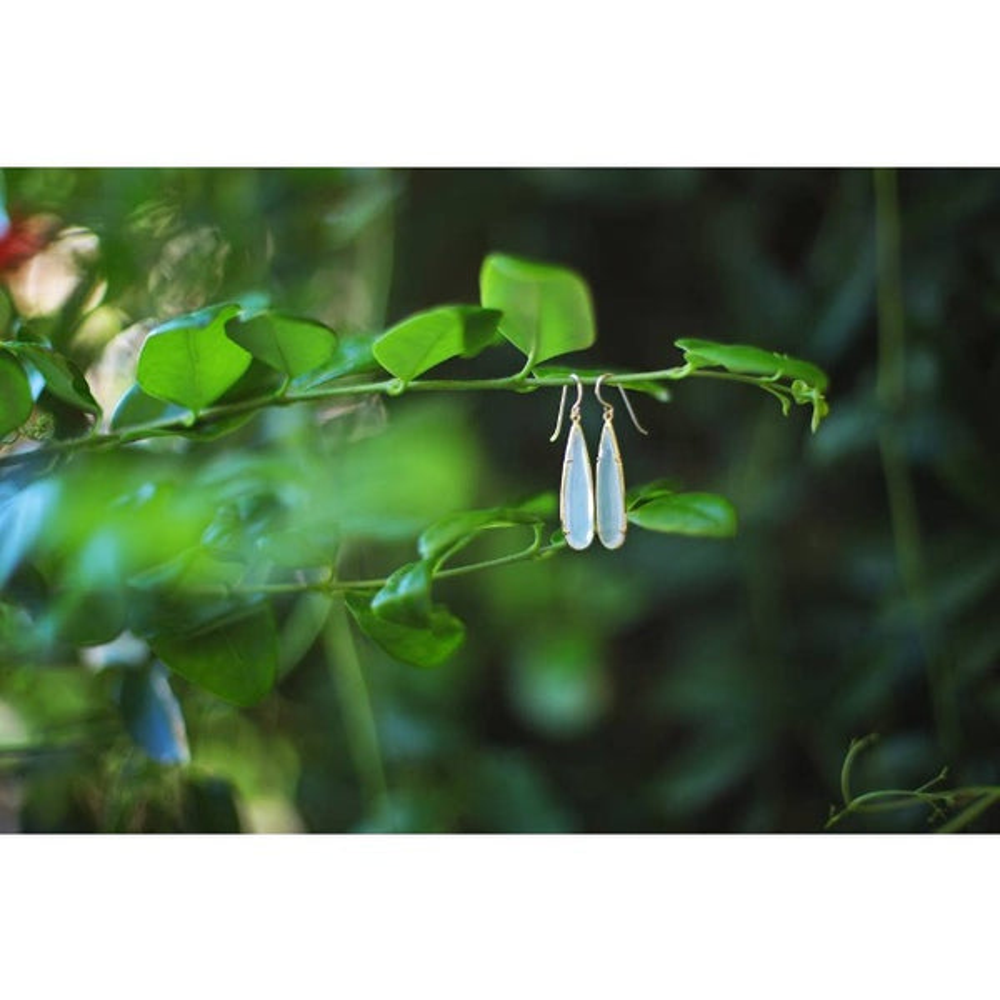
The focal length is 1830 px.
### The green leaf located at column 750, row 360 or pixel column 867, row 254: which one is nearer the camera?
green leaf located at column 750, row 360

### What depth would a depth sensor at the camera report for the white dangle earring located at column 575, row 477? Use centimeters. Digits only.
47.7

### Pixel column 340, row 452 is further than pixel column 137, row 680 by how much? Use centimeters. Digits only.
11.8

### Let me know the depth of pixel column 87, row 190. Use centimeters. Digits only.
60.9

